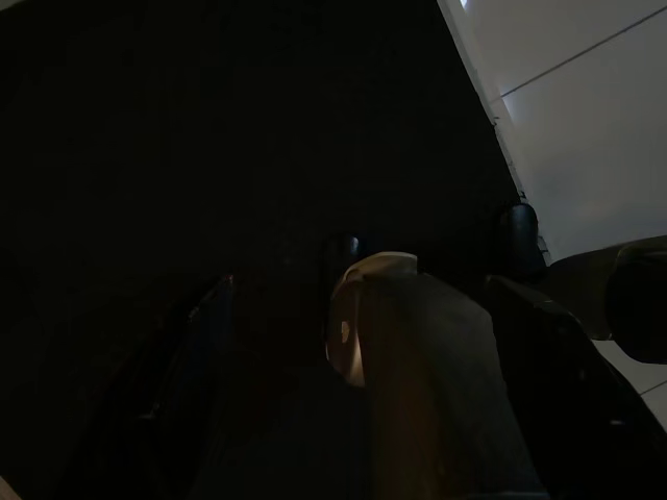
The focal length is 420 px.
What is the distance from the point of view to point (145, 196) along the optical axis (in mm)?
600

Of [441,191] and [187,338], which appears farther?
[441,191]

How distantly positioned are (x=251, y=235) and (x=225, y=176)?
9.3 centimetres

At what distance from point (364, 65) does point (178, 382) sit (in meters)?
0.604

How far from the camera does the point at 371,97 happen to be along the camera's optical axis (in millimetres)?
606

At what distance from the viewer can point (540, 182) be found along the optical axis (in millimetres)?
669

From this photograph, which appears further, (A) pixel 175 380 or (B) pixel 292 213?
(B) pixel 292 213

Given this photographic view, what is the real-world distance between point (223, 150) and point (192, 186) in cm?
6.9

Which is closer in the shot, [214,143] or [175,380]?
[175,380]

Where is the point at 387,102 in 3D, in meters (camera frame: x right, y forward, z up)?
(0.078, 0.608, 0.217)

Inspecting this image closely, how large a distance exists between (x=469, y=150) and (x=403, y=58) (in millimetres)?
164

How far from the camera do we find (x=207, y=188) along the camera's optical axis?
0.603m

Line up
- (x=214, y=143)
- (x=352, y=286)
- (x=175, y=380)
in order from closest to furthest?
1. (x=175, y=380)
2. (x=352, y=286)
3. (x=214, y=143)

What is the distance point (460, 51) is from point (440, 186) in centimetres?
20.5

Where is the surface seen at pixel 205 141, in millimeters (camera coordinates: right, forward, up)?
(-184, 598, 158)

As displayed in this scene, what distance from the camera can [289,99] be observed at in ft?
1.971

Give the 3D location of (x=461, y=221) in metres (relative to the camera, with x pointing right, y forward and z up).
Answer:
(0.190, 0.622, 0.044)

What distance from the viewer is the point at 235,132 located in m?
0.599

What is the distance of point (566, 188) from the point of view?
2.189ft

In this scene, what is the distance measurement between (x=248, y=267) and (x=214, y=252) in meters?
0.054

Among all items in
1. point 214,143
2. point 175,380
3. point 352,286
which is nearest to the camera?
point 175,380

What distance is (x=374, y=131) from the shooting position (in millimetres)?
610

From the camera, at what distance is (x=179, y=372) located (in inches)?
2.95
